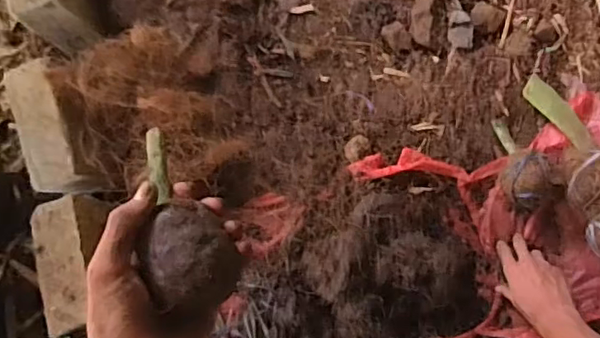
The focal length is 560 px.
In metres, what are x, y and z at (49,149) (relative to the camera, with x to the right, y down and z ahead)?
(-0.331, -0.024, 0.825)

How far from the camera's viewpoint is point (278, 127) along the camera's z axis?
90.1cm

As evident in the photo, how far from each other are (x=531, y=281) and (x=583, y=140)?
0.767 feet

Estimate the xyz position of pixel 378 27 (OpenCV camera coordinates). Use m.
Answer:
(0.127, -0.223, 0.899)

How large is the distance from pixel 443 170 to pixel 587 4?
1.085ft

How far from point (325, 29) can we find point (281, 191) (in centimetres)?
27.1

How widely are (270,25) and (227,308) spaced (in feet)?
1.468

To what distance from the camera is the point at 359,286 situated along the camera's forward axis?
0.736m

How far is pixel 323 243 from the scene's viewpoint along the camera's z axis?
0.819 m

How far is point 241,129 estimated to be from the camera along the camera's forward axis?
91.2cm

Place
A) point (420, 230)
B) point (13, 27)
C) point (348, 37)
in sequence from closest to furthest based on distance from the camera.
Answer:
point (420, 230) < point (348, 37) < point (13, 27)

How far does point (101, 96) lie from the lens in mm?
833

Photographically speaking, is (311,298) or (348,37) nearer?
(311,298)

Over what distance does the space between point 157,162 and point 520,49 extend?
620mm

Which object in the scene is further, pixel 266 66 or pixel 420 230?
pixel 266 66

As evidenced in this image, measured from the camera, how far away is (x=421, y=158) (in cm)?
83.4

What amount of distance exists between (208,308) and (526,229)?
1.848ft

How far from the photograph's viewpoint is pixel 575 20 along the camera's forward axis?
0.813 meters

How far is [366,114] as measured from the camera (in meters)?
0.877

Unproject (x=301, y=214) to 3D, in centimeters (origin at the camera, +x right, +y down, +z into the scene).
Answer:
(0.6, 6.9, 85.2)

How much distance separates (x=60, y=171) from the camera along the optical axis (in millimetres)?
820

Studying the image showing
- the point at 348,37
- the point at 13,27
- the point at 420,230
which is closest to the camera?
the point at 420,230

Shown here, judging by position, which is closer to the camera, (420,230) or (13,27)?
(420,230)
